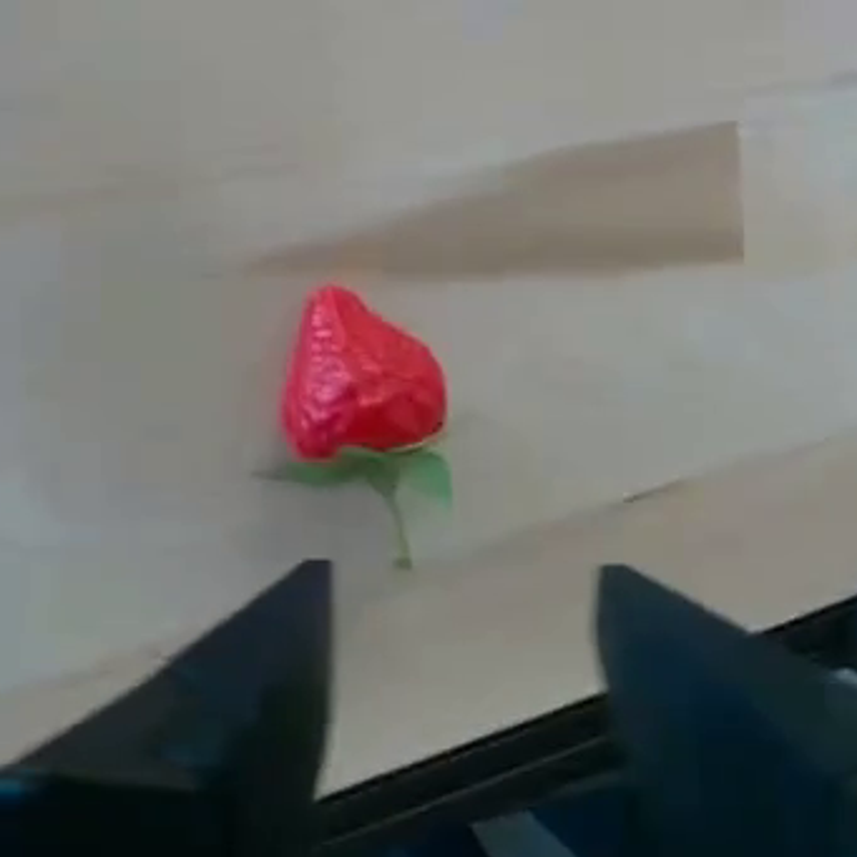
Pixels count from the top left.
Operator: How far are the gripper fingertips from the red toy strawberry?
Robot: 5.5 cm
